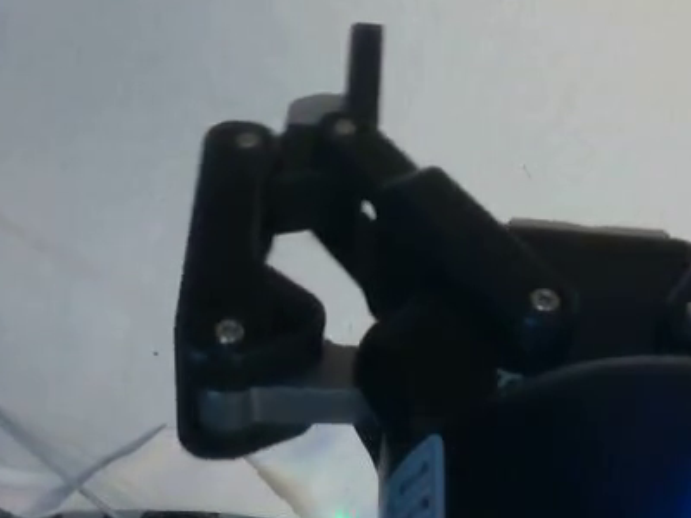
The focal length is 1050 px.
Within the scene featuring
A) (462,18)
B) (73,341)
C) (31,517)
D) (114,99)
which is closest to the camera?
(462,18)

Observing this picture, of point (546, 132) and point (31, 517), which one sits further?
point (31, 517)

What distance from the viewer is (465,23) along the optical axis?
1.585ft

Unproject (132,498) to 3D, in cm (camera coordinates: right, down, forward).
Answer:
(-15.8, 17.7, 79.7)

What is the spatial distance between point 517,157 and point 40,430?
16.08 inches

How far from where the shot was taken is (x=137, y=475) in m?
0.778

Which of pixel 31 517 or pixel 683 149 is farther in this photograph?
pixel 31 517

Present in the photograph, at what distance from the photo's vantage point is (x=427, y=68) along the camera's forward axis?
0.503 m

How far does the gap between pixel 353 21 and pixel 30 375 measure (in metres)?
0.358

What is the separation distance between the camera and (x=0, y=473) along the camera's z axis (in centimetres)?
79.6

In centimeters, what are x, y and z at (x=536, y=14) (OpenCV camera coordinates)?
(8.8, -11.2, 47.6)

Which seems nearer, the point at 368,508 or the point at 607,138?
the point at 607,138

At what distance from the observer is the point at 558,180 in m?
0.546

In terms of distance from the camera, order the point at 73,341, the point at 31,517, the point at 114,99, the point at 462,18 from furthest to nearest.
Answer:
the point at 31,517 > the point at 73,341 > the point at 114,99 > the point at 462,18

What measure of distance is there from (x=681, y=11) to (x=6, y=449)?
558 mm

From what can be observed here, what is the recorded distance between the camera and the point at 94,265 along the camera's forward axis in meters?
0.625

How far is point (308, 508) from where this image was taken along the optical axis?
0.735 m

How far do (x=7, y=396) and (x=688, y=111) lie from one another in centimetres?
48.2

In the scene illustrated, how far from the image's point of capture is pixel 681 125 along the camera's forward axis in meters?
0.514

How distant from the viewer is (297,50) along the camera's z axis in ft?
1.650

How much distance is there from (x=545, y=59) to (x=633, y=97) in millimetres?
49

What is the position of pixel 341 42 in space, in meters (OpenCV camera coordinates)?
(-0.002, -0.103, 0.497)

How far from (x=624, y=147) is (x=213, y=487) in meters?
0.401
